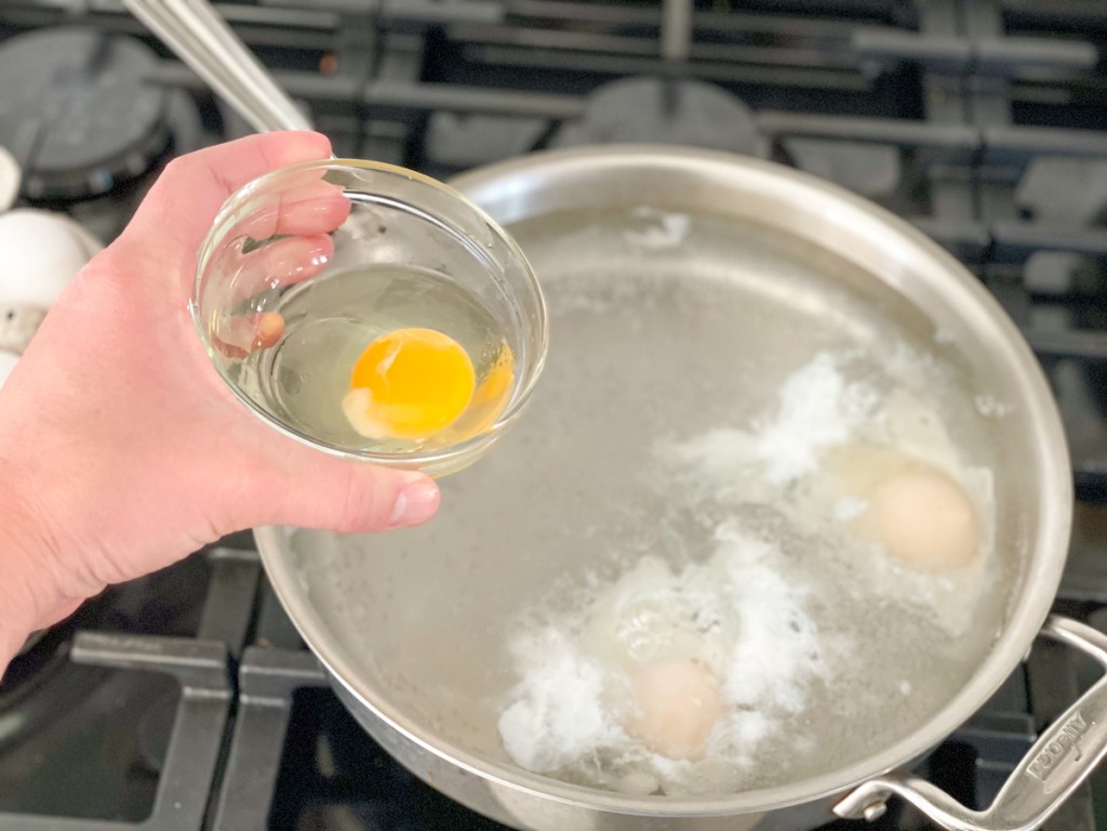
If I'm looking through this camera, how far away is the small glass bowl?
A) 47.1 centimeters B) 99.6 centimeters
A
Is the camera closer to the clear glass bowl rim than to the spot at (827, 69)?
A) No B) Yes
B
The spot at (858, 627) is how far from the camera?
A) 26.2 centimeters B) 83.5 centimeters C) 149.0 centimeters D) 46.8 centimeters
D
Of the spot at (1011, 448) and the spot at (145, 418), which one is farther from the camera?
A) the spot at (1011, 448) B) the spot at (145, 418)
A
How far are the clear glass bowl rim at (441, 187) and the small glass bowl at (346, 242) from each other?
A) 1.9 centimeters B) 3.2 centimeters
B
